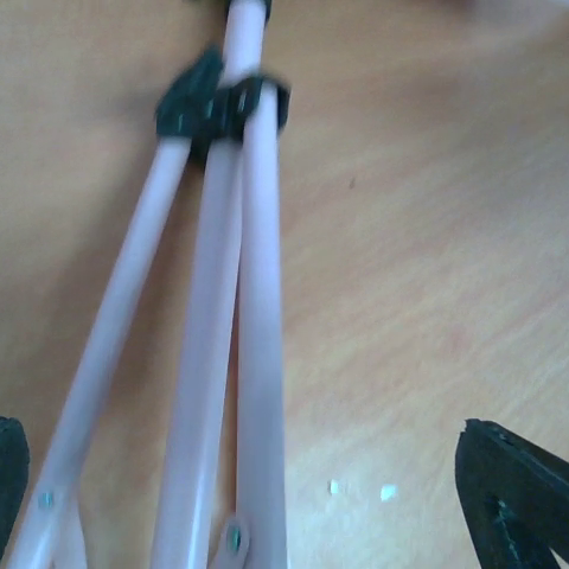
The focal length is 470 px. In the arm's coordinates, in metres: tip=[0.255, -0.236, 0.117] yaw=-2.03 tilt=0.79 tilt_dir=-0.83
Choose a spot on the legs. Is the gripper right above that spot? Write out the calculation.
Legs: at (218, 357)
Going straight down, the gripper lands at: (176, 432)
Gap right in the picture ≈ 0.014 m
Gap up in the picture ≈ 0.026 m
Picture right, in the arm's axes = (cos(yaw), sin(yaw)) = (cos(-2.03), sin(-2.03)) = (-0.443, -0.896)
Picture up, in the arm's axes = (-sin(yaw), cos(yaw)) = (0.896, -0.443)
Move = gap right * picture right + gap up * picture up = 0.014 * (-0.443, -0.896) + 0.026 * (0.896, -0.443) = (0.017, -0.024) m
New position = tip + move = (0.255, -0.236) + (0.017, -0.024) = (0.272, -0.260) m
Length of the move = sqrt(0.017^2 + (-0.024)^2) = 0.029 m
Lined up (within 0.02 m)? 0.029 >= 0.02, so no
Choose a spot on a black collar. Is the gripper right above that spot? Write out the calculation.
Black collar: at (218, 104)
Going straight down, the gripper lands at: (176, 432)
Gap right in the picture ≈ 0.009 m
Gap up in the picture ≈ 0.124 m
Picture right, in the arm's axes = (cos(yaw), sin(yaw)) = (cos(-2.03), sin(-2.03)) = (-0.443, -0.896)
Picture up, in the arm's axes = (-sin(yaw), cos(yaw)) = (0.896, -0.443)
Move = gap right * picture right + gap up * picture up = 0.009 * (-0.443, -0.896) + 0.124 * (0.896, -0.443) = (0.107, -0.063) m
New position = tip + move = (0.255, -0.236) + (0.107, -0.063) = (0.362, -0.299) m
Length of the move = sqrt(0.107^2 + (-0.063)^2) = 0.124 m
Lined up (within 0.02 m)? 0.124 >= 0.02, so no
